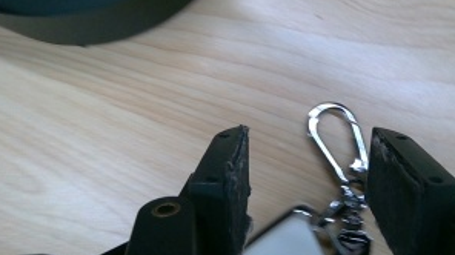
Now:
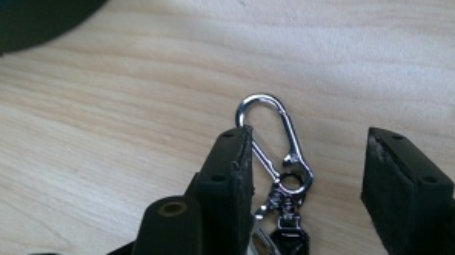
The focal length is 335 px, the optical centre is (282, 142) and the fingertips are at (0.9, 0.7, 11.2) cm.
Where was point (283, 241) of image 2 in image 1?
[347, 244]
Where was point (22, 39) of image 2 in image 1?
[107, 33]
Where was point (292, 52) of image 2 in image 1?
[362, 67]
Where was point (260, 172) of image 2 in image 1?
[328, 178]
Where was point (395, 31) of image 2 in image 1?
out of view
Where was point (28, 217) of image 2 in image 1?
[98, 202]
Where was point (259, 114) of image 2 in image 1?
[331, 123]
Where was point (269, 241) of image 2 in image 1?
[337, 244]
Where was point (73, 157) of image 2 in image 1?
[146, 148]
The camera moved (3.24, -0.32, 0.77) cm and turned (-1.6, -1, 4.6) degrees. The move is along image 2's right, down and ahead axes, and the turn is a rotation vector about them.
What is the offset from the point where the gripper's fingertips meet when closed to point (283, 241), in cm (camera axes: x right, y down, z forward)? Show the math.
Same point in image 1: (347, 244)
Lens distortion: small
Corrected for the turn = (347, 244) rotated by (1.6, 1, -4.6) degrees = (360, 228)
Disparity in x = 360 - 283 = 77 px
Pixels from centre = 360 - 282 = 78 px
Depth = (focal length × move right - pixels from centre × move ahead) / disparity = (335 × 3.24 - 78 × 0.77) / 77 = (1085.4 - 60.06) / 77 = 1025.34 / 77 = 13.3 cm
Right of the camera = (x - centre x) × depth / focal length = (283 - 282) × 13.3 / 335 = 0.0 cm
Down from the camera = (y - centre y) × depth / focal length = (241 - 142) × 13.3 / 335 = 3.9 cm
From the fingertips = (right, down, depth) - fingertips = (0.0, 3.9, 13.3) - (0.9, 0.7, 11.2) = (-0.9, 3.2, 2.1) cm
Between the fingers? no
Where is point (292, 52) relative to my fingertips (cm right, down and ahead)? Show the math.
Same point in image 1: (362, 67)
Lens distortion: small
Corrected for the turn = (362, 67) rotated by (1.6, 1, -4.6) degrees = (362, 50)
Disparity in x = 362 - 292 = 70 px
Pixels from centre = 362 - 282 = 80 px
Depth = (focal length × move right - pixels from centre × move ahead) / disparity = (335 × 3.24 - 80 × 0.77) / 70 = (1085.4 - 61.6) / 70 = 1023.8 / 70 = 14.6 cm
Right of the camera = (x - centre x) × depth / focal length = (292 - 282) × 14.6 / 335 = 0.4 cm
Down from the camera = (y - centre y) × depth / focal length = (52 - 142) × 14.6 / 335 = -3.9 cm
From the fingertips = (right, down, depth) - fingertips = (0.4, -3.9, 14.6) - (0.9, 0.7, 11.2) = (-0.5, -4.6, 3.4) cm
Between the fingers? no
